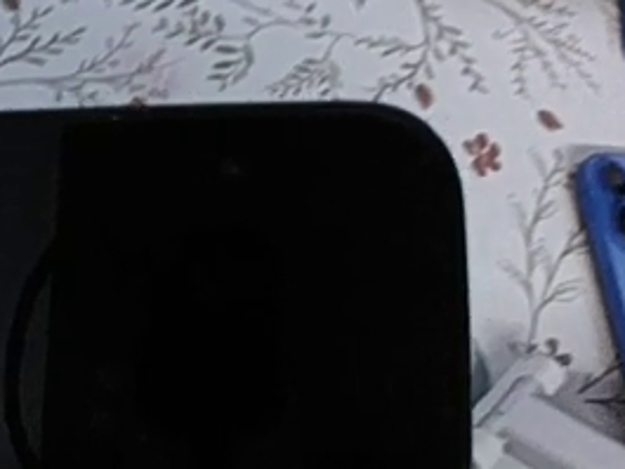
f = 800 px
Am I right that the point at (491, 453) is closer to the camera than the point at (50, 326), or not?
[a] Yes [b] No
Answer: b
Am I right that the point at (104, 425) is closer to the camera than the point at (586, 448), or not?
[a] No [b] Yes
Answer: b
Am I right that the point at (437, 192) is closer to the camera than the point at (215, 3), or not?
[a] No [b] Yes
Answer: b
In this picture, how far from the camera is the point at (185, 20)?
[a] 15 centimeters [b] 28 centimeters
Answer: b
